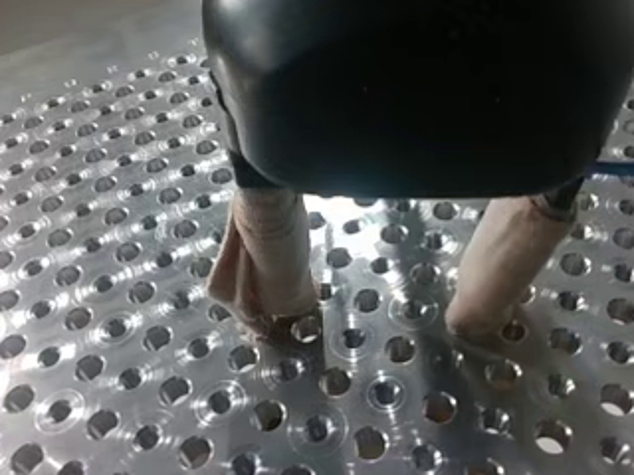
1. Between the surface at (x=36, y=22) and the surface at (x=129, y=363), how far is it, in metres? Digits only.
0.244
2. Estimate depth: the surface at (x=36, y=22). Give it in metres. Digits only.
0.341
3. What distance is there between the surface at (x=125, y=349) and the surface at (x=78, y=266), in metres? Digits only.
0.043
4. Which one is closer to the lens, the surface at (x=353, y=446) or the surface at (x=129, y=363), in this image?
surface at (x=353, y=446)
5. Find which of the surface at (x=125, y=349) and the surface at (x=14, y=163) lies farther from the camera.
surface at (x=14, y=163)
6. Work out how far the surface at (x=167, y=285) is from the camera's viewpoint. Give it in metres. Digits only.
0.196
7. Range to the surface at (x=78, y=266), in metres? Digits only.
0.208
